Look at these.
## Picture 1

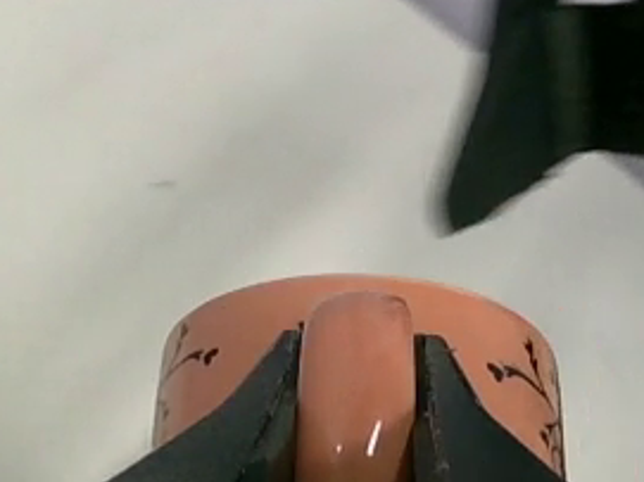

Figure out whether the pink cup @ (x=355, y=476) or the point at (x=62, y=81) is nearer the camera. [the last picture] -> the pink cup @ (x=355, y=476)
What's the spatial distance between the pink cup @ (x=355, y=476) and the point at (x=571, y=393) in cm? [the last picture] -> Approximately 63.1 cm.
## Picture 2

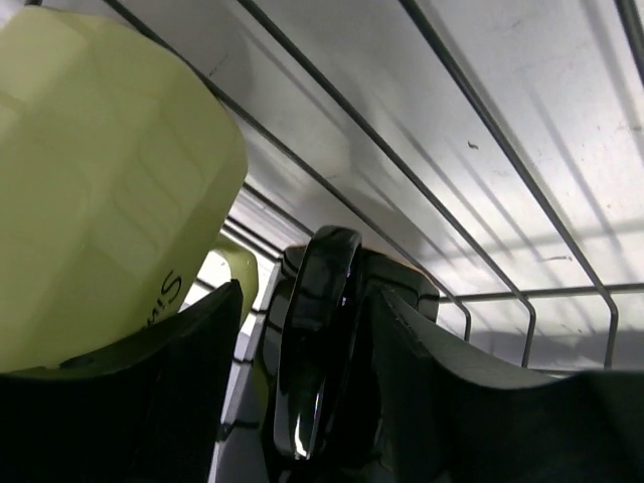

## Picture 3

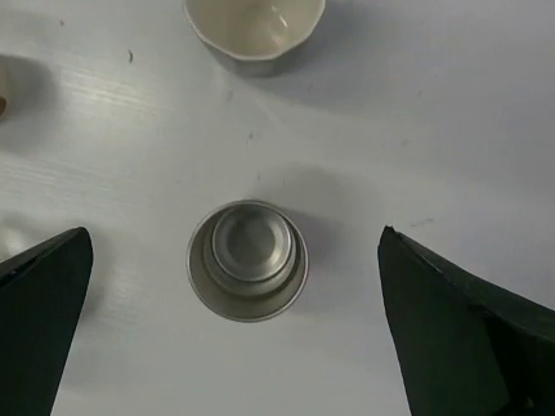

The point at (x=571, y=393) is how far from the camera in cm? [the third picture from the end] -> 69.9 cm or so.
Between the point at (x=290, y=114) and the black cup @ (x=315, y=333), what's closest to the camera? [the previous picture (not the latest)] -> The closer one is the black cup @ (x=315, y=333).
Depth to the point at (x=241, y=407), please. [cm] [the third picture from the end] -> That's 10.9 cm.
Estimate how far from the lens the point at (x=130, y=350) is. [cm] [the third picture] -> Its depth is about 41.0 cm.
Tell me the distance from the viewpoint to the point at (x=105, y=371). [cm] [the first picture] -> I'd say 56.0 cm.
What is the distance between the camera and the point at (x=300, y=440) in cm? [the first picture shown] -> Roughly 10.5 cm from the viewpoint.
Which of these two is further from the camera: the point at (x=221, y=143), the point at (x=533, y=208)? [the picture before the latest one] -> The more distant is the point at (x=533, y=208).
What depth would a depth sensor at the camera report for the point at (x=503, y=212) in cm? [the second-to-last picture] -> The camera is 16.1 cm from the point at (x=503, y=212).
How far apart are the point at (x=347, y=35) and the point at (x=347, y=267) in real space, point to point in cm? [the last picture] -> Roughly 18.2 cm.
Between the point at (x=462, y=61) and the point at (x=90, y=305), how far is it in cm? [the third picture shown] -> ~35.3 cm
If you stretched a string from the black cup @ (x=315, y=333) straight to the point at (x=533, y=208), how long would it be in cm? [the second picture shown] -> Around 10.0 cm, point to point.
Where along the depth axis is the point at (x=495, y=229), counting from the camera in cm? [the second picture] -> I'd estimate 17.2 cm.
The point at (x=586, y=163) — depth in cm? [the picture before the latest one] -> 12.8 cm or so.
